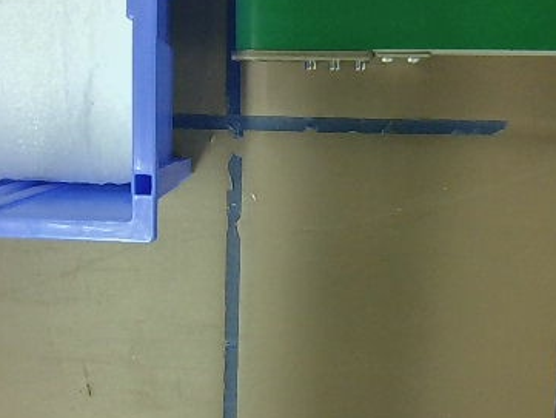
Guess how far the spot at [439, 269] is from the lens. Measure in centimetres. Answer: Depth: 50.3cm.
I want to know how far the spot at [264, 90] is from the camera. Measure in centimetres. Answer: Approximately 48.7cm.
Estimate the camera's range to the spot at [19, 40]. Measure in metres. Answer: The depth is 0.452m.
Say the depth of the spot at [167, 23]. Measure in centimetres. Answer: The depth is 42.6cm.
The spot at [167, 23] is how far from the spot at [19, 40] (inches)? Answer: About 4.0in apart.
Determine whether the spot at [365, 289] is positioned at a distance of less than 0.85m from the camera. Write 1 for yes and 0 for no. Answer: 1
